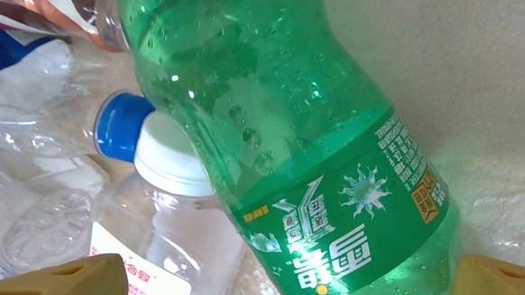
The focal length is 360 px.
A list sorted from nearest to farthest from the camera puts the green bottle at (x=334, y=195) before the white-capped bottle at (x=161, y=217). Is that order correct or wrong?

correct

If you faced the camera, which of your ears, left or right, would be nearer to the white cap at (x=167, y=162)?

right

Suppose a check flags an error unless the blue cap at (x=123, y=114) sits left of the gripper from the camera's view. Would the check pass?

yes

Judging sizes from this photo as if everything were the same distance away, would you overestimate or underestimate the size of the blue cap at (x=123, y=114) relative to the green bottle at (x=334, y=195)?

underestimate

Suppose the white cap at (x=167, y=162) were carried across to the other side of the gripper. Would the gripper then be to the right of it, as the camera sees it?

no

If the picture loses rows of pixels from its top, does the white cap at (x=167, y=162) outlast the blue cap at (x=123, y=114)?

yes

